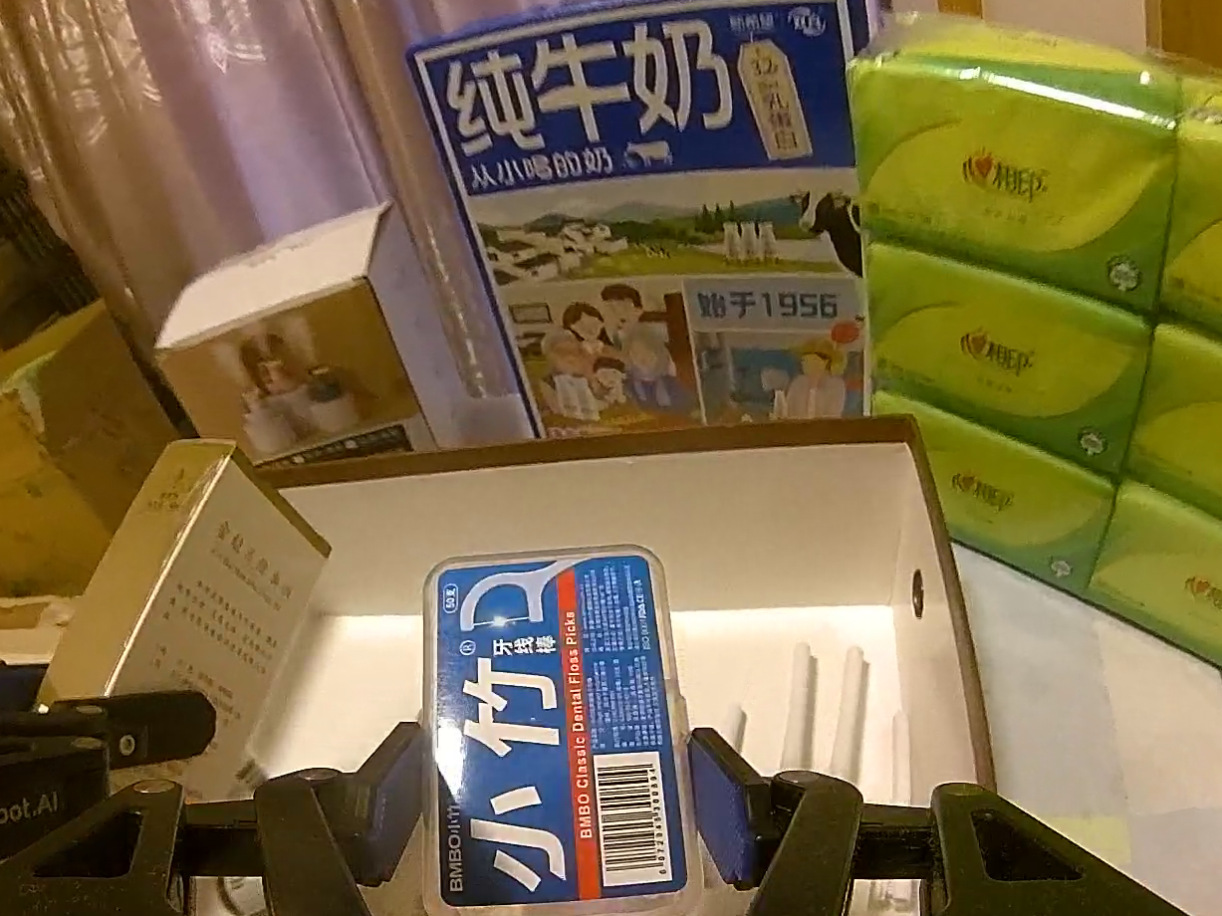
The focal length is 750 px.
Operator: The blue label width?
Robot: The width across the blue label works out to 4.3 cm.
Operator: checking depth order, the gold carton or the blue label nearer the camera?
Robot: Comparing the gold carton with the blue label, the nearer to the camera is the blue label.
